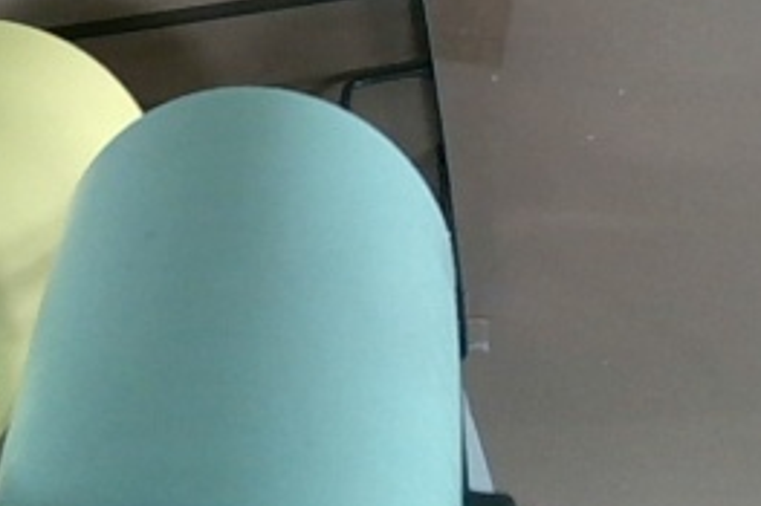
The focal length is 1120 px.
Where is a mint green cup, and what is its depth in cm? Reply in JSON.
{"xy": [224, 449], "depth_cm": 12.2}
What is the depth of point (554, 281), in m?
0.38
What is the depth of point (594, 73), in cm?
34.9
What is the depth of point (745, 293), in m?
0.38
